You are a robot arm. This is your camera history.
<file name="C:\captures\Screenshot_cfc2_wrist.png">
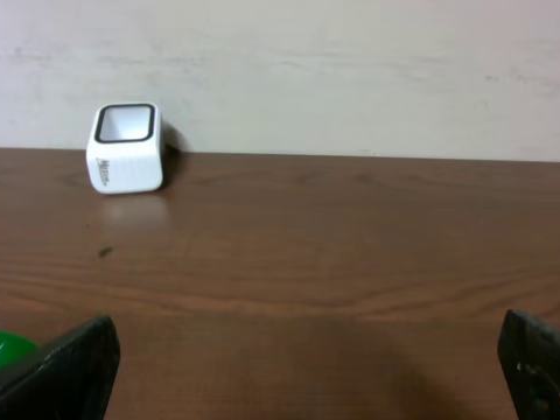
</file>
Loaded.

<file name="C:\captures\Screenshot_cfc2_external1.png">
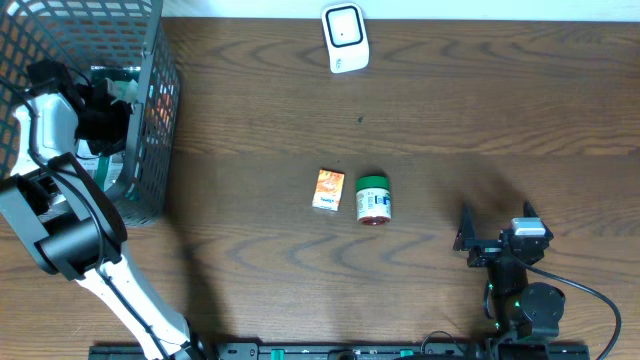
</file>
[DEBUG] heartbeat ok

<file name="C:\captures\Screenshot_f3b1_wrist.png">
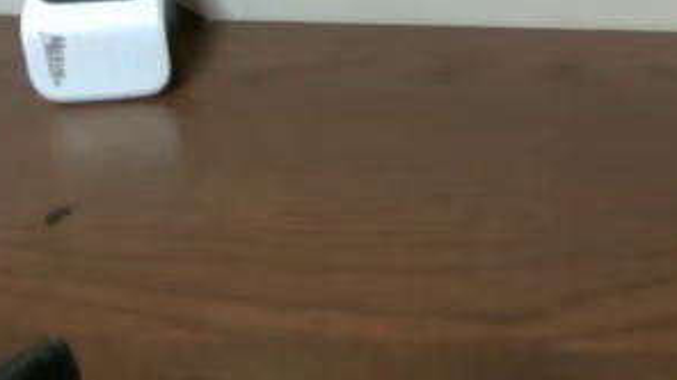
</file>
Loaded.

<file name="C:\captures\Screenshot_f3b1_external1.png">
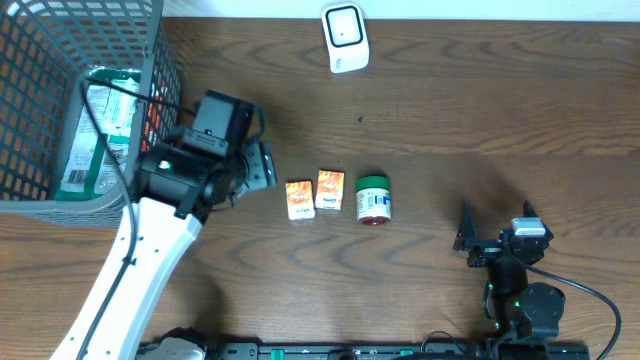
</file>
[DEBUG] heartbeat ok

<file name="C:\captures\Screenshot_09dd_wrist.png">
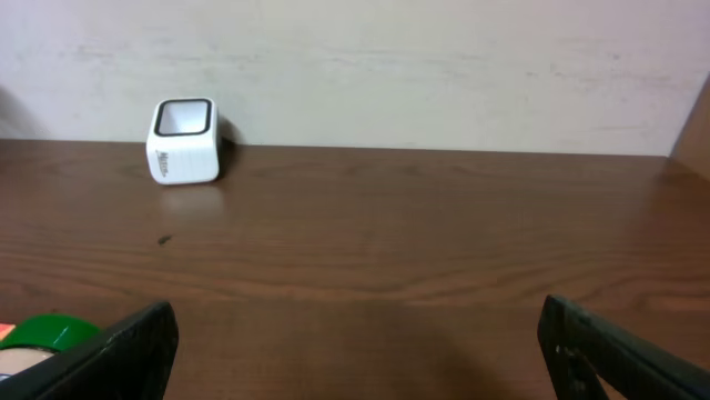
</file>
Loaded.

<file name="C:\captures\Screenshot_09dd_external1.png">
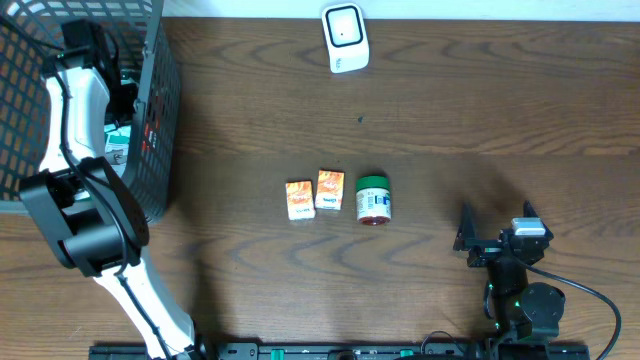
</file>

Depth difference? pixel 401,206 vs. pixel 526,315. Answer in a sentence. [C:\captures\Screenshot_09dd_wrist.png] Pixel 401,206 sits 148mm further back.
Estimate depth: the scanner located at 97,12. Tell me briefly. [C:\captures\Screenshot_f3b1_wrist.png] Around 487mm.
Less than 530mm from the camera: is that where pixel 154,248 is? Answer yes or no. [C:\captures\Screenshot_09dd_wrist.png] Yes.
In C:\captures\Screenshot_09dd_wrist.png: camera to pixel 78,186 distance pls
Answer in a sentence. Its depth is about 482mm.
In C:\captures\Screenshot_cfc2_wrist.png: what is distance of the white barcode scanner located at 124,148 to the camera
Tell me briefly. Maybe 480mm.
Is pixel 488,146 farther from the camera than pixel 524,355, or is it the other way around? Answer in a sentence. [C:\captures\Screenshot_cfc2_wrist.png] That would be pixel 488,146.
